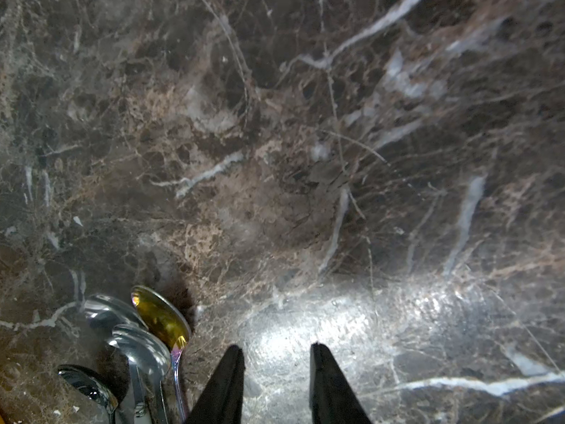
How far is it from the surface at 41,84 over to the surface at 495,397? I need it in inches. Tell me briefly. Roughly 11.9in in a straight line.
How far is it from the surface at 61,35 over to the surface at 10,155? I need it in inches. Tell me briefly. Roughly 3.6in in a straight line.
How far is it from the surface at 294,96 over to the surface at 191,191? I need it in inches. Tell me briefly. Roughly 2.9in in a straight line.
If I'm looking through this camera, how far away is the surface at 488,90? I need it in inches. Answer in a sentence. It's about 3.8in away.
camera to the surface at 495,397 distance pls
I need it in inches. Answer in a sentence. It's 4.6in away.
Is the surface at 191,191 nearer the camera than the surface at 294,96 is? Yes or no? no
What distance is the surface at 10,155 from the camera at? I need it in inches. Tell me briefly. Roughly 6.5in from the viewpoint.
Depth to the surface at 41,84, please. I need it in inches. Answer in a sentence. It's about 5.8in away.
